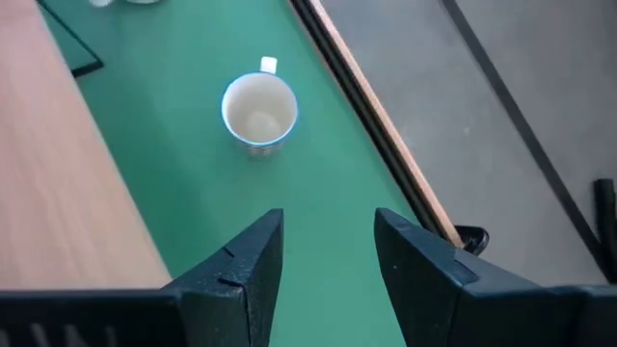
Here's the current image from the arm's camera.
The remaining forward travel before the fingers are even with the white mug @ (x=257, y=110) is 0.339 metres.
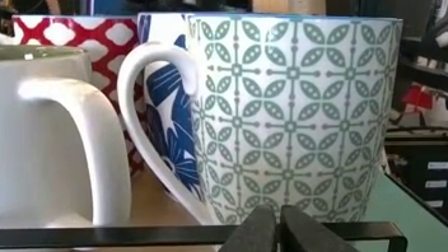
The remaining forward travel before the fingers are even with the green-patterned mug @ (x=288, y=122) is 0.039 metres.
